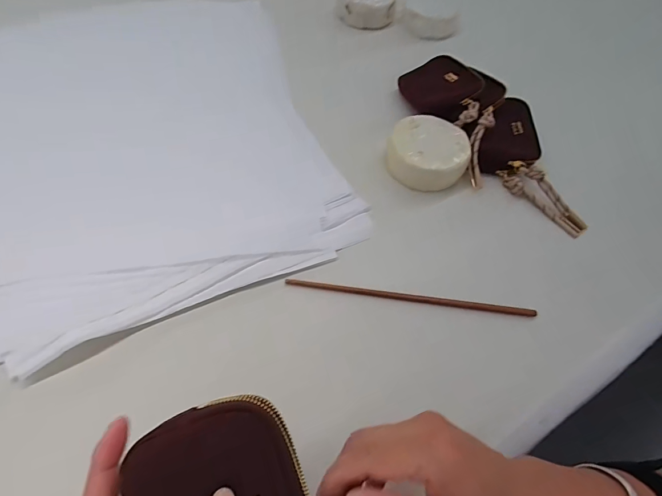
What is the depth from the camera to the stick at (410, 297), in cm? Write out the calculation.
Opposite edges: (285, 283), (536, 314)
Physical size across the view ~ 25.0 cm
Size in pixels = sqrt((536 - 285)**2 + (314 - 283)**2) = 253 px
Focal length ~ 380 px
Depth = focal length * physical size / size in pixels = 380 * 25.0 / 253 = 37.5 cm
